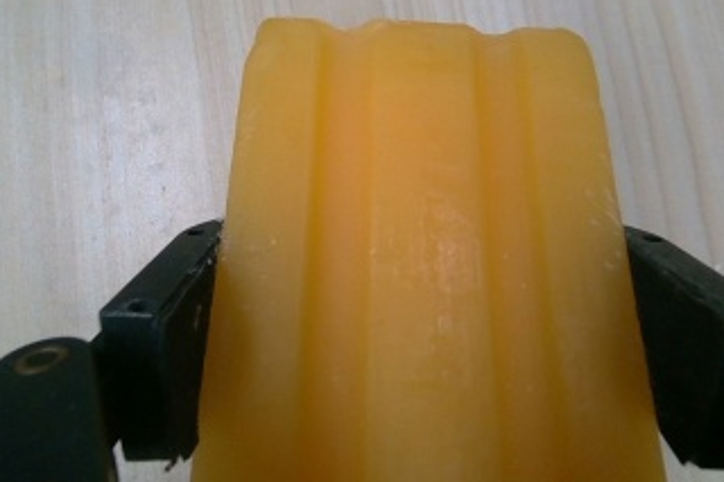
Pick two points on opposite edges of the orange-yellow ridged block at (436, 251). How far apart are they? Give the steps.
Physical size ≈ 6.5 cm
Edge pixels: (222, 251), (623, 251)
Size in pixels = 623 - 222 = 401 px
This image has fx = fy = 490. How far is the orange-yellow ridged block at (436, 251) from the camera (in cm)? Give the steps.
Distance from the camera = focal length · physical size / size in pixels = 490 · 6.5 / 401 = 7.9 cm
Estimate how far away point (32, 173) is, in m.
0.180
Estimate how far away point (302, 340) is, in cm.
7.5
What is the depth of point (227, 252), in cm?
7.9
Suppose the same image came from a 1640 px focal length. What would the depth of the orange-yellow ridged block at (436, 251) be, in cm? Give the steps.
Distance from the camera = focal length · physical size / size in pixels = 1640 · 6.5 / 401 = 26.6 cm
